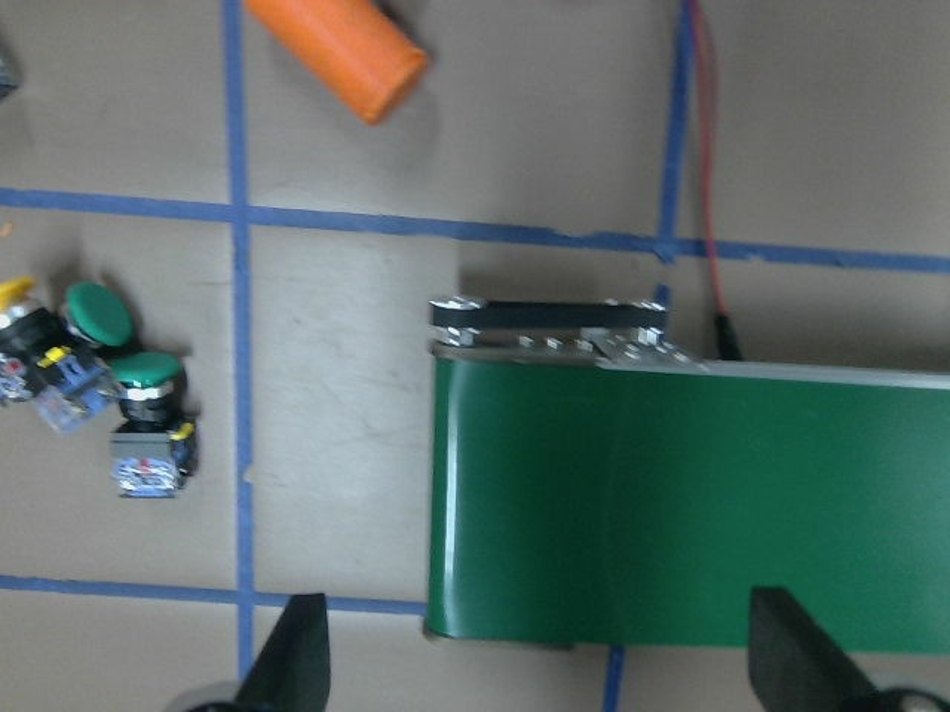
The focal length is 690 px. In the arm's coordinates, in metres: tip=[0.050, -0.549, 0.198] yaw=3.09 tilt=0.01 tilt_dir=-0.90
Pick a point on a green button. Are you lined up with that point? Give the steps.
Green button: pixel (100, 315)
Going straight down, the gripper lands at: (510, 449)
Gap right in the picture ≈ -0.210 m
Gap up in the picture ≈ 0.063 m
Picture right, in the arm's axes = (cos(yaw), sin(yaw)) = (cos(3.09), sin(3.09)) = (-0.999, 0.052)
Picture up, in the arm's axes = (-sin(yaw), cos(yaw)) = (-0.052, -0.999)
Move = gap right × picture right + gap up × picture up = -0.210 × (-0.999, 0.052) + 0.063 × (-0.052, -0.999) = (0.207, -0.074) m
Target = tip + move = (0.050, -0.549) + (0.207, -0.074) = (0.257, -0.623) m
Length of the move = √(0.207² + (-0.074)²) = 0.220 m
Lined up (within 0.02 m)? 0.220 ≥ 0.02, so no
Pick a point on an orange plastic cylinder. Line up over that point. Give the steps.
Orange plastic cylinder: pixel (348, 43)
Going straight down, the gripper lands at: (510, 449)
Gap right in the picture ≈ -0.071 m
Gap up in the picture ≈ 0.188 m
Picture right, in the arm's axes = (cos(yaw), sin(yaw)) = (cos(3.09), sin(3.09)) = (-0.999, 0.052)
Picture up, in the arm's axes = (-sin(yaw), cos(yaw)) = (-0.052, -0.999)
Move = gap right × picture right + gap up × picture up = -0.071 × (-0.999, 0.052) + 0.188 × (-0.052, -0.999) = (0.061, -0.192) m
Target = tip + move = (0.050, -0.549) + (0.061, -0.192) = (0.111, -0.741) m
Length of the move = √(0.061² + (-0.192)²) = 0.201 m
Lined up before the move (within 0.02 m)? 0.201 ≥ 0.02, so no
